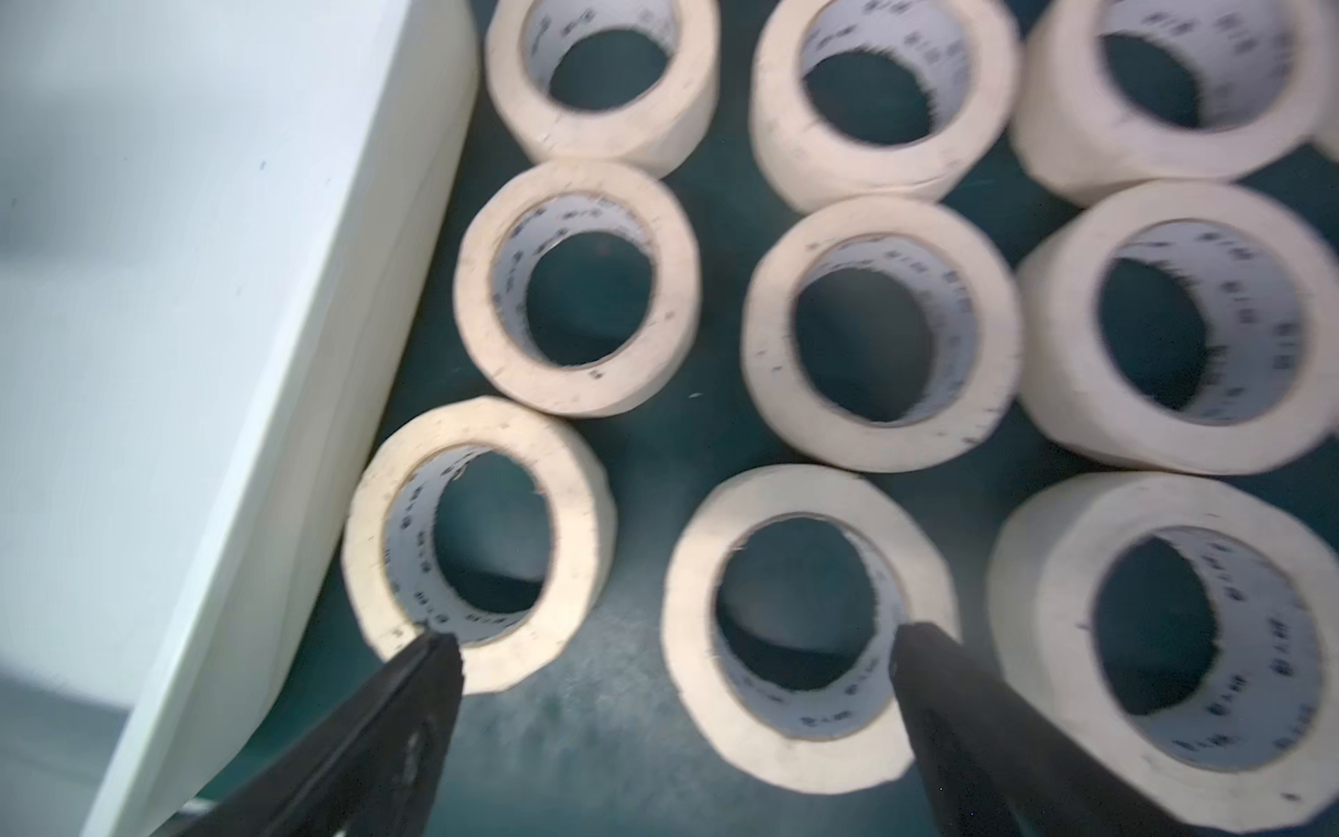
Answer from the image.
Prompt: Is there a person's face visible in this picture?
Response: No, no face is visible.

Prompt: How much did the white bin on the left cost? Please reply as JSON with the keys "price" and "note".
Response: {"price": null, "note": "The photo doesn't show what it cost, so I can't tell."}

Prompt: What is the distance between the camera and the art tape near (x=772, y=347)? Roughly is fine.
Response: 213 mm

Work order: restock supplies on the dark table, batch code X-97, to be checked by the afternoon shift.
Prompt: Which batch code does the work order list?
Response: X-97

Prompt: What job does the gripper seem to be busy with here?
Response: Probably picking up or arranging rolls

